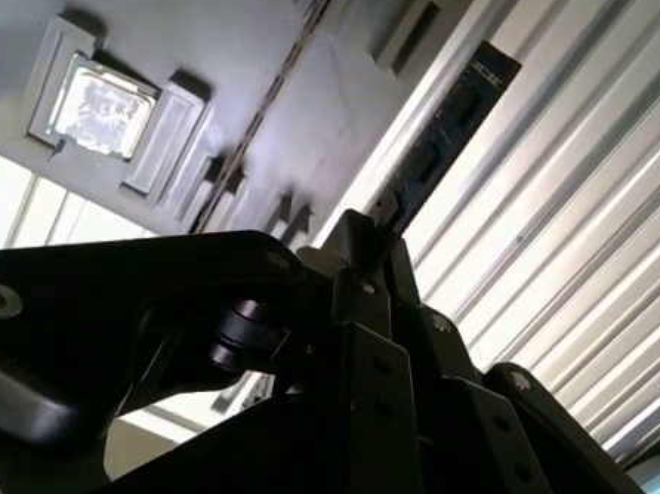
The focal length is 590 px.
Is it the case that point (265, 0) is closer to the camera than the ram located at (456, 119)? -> No.
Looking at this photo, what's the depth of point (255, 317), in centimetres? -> 10.5 centimetres.
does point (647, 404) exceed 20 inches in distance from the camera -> No.
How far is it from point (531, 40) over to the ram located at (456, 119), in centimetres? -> 13.3 centimetres.
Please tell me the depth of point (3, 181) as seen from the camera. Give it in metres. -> 0.273 metres.
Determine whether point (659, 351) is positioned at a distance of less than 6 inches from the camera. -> No.
